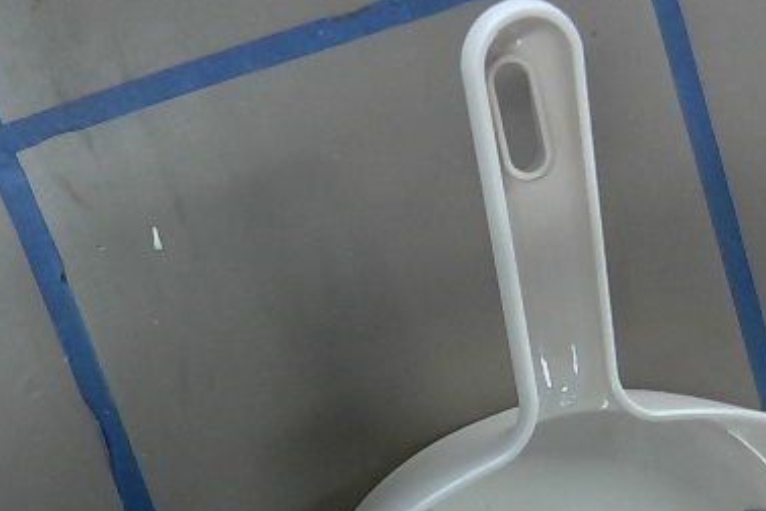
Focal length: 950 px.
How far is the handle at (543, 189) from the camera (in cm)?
29.6
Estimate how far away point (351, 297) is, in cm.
34.2
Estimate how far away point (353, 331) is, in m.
0.344
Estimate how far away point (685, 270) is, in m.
0.355
